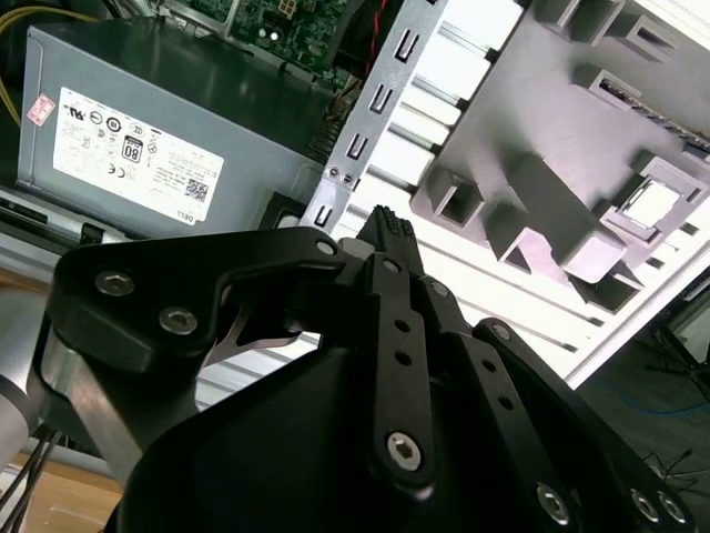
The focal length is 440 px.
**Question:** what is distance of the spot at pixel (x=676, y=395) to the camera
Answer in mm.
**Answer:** 1665 mm.

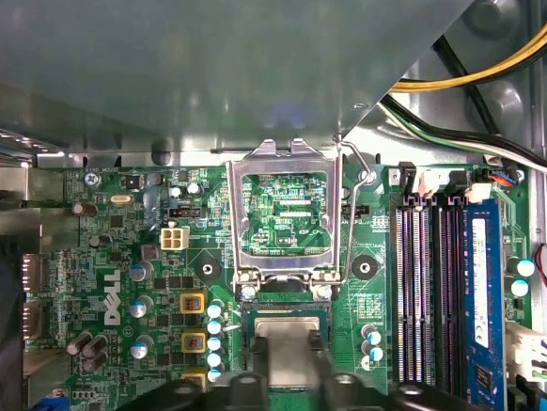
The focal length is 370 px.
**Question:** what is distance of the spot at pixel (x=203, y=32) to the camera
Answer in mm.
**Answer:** 67 mm.

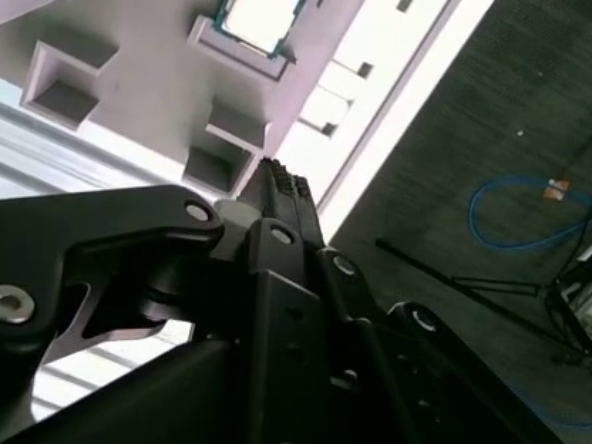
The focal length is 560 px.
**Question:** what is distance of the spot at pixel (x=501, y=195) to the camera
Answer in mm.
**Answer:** 1336 mm.

